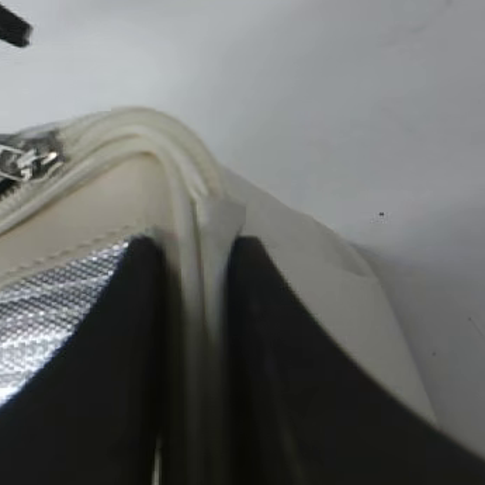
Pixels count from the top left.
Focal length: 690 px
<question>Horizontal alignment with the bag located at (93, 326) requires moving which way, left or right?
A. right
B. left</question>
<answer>B</answer>
